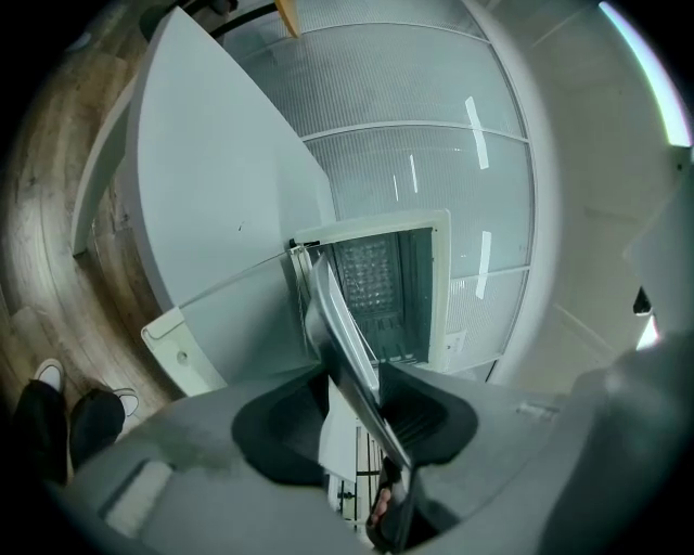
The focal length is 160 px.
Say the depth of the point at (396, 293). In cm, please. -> Approximately 53.0 cm.
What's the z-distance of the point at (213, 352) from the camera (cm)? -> Its depth is about 9.9 cm.
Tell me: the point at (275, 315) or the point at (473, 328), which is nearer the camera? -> The point at (275, 315), by the look of it.
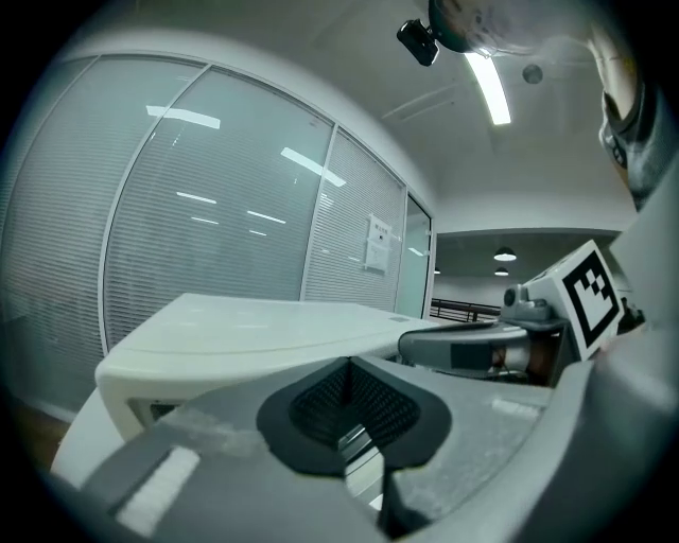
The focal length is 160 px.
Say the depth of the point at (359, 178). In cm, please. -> Approximately 119.3 cm.
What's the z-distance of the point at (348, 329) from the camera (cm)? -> Its depth is about 18.0 cm.
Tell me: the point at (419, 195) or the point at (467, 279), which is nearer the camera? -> The point at (419, 195), by the look of it.
